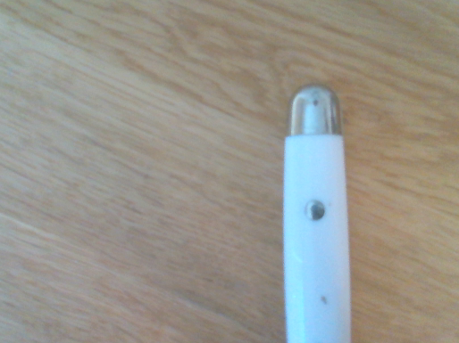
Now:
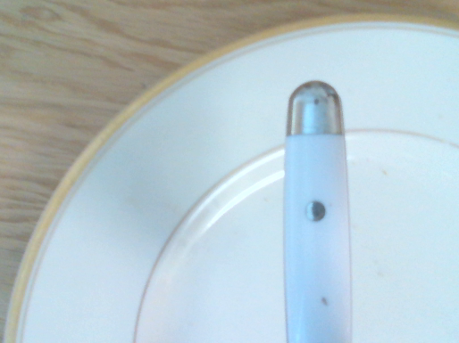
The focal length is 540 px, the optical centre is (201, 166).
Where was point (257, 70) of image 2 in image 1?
out of view
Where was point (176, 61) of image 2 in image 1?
out of view
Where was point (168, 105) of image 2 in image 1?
out of view
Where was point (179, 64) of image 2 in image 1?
out of view
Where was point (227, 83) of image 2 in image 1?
out of view
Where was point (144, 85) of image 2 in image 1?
out of view
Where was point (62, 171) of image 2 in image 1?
out of view
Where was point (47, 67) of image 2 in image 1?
out of view
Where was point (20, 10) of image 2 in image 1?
out of view
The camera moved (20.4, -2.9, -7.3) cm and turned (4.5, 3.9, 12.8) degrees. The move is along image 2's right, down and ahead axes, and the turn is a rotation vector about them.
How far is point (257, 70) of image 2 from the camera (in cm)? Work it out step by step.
Same point in image 1: out of view, so can't triangulate
Estimated depth: about 19.9 cm
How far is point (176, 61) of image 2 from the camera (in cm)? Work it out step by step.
Same point in image 1: out of view, so can't triangulate
Estimated depth: about 22.3 cm
